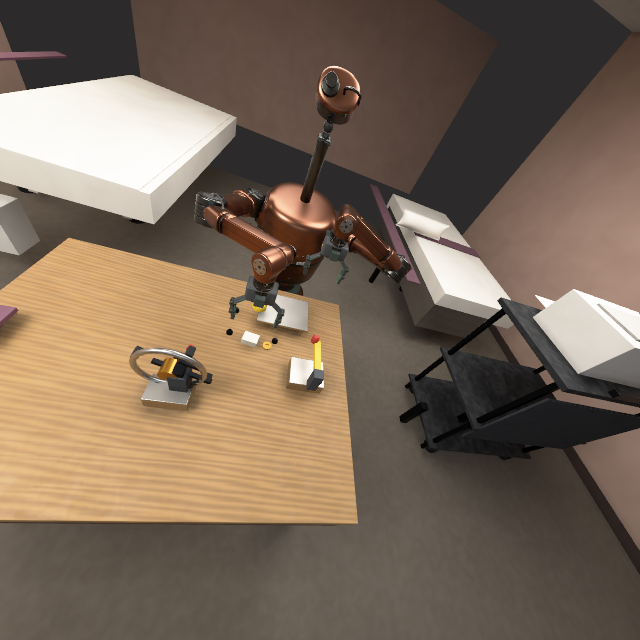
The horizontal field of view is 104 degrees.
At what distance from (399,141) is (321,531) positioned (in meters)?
6.951

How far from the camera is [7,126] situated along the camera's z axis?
1.277 meters

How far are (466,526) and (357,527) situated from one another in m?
0.771

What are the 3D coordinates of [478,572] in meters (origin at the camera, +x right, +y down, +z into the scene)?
(0.922, 1.469, 1.440)

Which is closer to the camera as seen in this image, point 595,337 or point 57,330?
point 57,330

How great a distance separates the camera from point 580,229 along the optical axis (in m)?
2.583

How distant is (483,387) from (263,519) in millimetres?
1622

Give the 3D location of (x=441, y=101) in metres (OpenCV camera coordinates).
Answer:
(2.506, -4.506, 5.105)

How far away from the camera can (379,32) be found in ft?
14.463

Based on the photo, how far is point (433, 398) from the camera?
1.997 m

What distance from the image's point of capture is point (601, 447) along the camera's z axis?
6.878ft

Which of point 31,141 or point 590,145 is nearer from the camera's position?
point 31,141

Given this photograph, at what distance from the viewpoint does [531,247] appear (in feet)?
9.931

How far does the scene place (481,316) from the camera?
7.487 feet

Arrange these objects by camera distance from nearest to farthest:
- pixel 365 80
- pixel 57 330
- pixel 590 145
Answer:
pixel 57 330 → pixel 590 145 → pixel 365 80

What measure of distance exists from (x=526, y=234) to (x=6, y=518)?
4.429 meters

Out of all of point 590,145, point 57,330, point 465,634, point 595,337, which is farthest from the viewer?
point 590,145

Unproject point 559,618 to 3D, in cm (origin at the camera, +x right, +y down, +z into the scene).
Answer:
(138.1, 172.1, 142.7)

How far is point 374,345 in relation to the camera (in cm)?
236.9

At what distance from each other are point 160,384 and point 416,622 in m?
1.672

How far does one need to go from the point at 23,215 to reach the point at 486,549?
3.567 meters

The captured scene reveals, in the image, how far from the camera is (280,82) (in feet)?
15.985

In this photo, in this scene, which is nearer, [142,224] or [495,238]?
[142,224]
